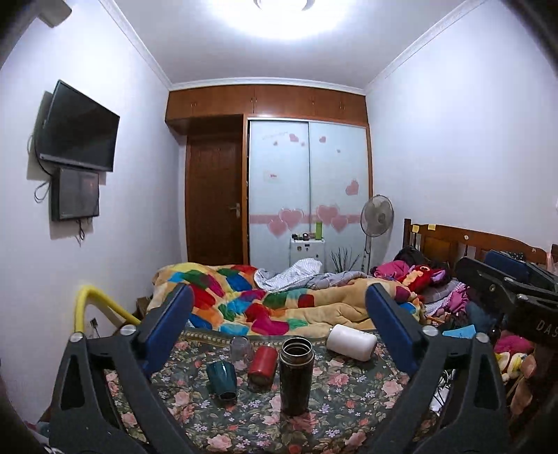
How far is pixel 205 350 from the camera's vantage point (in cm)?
57.8

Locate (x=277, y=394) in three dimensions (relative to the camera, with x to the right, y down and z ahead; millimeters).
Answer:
(-5, 402, 394)

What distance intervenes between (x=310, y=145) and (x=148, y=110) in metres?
1.87

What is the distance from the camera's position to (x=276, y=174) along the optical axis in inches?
94.14

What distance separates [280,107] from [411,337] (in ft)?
8.61

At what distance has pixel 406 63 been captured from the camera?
1346mm

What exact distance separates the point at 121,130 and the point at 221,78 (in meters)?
1.43

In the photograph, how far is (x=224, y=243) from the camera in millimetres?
2998

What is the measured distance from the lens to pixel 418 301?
88.3 centimetres

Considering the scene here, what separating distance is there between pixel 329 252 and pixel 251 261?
92.1 centimetres

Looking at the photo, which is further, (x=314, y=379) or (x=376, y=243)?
(x=376, y=243)

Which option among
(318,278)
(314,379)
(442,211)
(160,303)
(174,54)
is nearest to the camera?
(314,379)

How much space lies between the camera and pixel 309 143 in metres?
2.38

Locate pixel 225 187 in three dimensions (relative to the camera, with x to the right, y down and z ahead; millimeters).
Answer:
(-760, -535, 2925)

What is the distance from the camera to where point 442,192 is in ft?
4.20

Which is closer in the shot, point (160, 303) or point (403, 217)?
point (160, 303)

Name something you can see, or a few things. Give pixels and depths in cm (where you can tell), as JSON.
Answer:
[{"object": "floral tablecloth", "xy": [348, 395], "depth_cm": 36.9}, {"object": "yellow rail", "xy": [89, 291]}, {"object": "clear glass", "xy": [241, 348]}, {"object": "black steel flask", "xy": [296, 375], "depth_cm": 30.2}, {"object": "teal cup", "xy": [223, 379], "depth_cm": 38.0}, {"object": "red cup", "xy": [262, 363], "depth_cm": 44.5}]

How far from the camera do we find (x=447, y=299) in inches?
37.52
